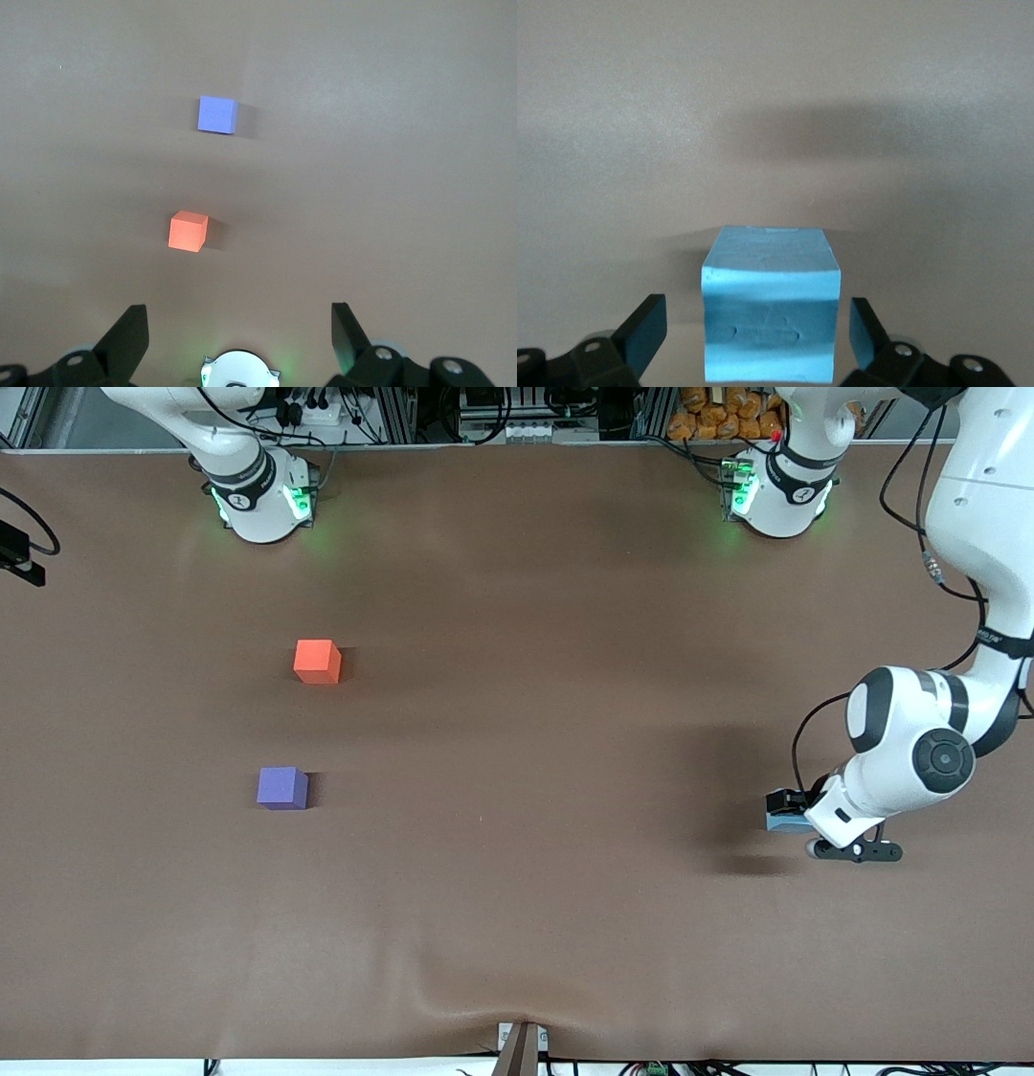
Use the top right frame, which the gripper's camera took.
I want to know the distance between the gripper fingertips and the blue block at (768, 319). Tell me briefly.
Distance from the claw tips to the blue block at (768, 319) is estimated at 3.4 centimeters.
